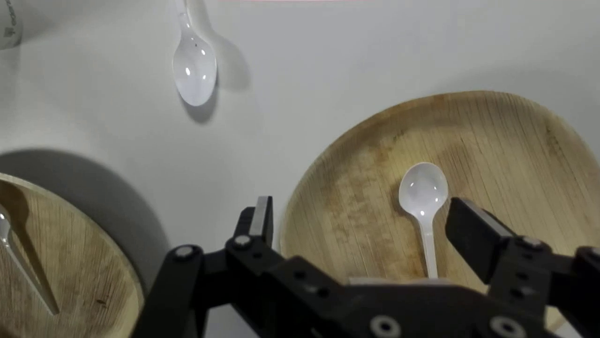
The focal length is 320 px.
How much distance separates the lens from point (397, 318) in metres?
0.073

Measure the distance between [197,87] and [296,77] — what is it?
79 millimetres

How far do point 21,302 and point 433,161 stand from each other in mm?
458

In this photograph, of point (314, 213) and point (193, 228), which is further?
point (193, 228)

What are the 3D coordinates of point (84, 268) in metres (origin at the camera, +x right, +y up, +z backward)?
(-0.220, -0.104, -0.335)

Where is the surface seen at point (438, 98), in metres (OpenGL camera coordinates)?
(0.097, 0.047, -0.216)

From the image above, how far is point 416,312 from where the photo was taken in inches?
2.98

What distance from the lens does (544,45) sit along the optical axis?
9.08 inches

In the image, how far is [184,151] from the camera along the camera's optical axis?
0.285m

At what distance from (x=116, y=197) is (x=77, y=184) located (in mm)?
39

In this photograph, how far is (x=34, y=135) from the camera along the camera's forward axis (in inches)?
11.64

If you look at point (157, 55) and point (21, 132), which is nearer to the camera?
point (157, 55)

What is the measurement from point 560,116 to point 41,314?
0.542 m

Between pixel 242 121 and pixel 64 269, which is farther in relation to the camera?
pixel 64 269

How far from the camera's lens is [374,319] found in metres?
0.072

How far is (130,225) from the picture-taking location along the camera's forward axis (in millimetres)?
316

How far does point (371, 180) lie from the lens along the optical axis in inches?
10.64

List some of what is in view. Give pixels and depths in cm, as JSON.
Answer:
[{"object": "plated spoon", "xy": [423, 187], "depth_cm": 26.3}]
